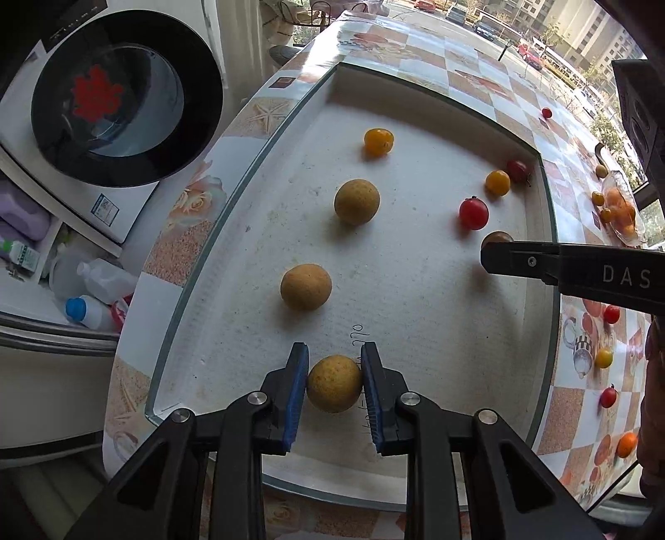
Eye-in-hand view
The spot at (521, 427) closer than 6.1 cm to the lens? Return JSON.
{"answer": false}
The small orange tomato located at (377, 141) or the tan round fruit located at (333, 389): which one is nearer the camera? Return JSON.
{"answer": "tan round fruit"}
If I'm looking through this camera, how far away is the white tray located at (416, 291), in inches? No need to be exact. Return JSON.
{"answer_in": 6}
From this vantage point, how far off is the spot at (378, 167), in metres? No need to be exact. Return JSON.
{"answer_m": 0.17}
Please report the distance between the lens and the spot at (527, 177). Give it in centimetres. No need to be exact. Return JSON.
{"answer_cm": 18}
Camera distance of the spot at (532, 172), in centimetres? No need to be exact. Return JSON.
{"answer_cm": 17}
